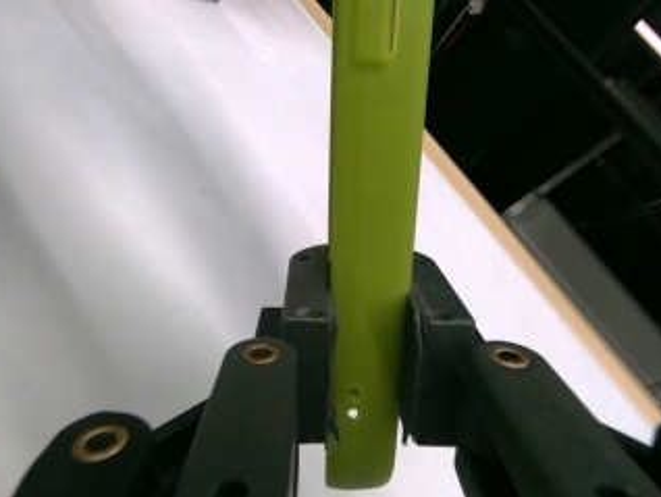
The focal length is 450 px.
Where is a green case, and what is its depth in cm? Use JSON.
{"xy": [383, 25], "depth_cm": 7.0}
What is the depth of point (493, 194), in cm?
152.0
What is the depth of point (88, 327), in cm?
15.6
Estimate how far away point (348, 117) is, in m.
0.075
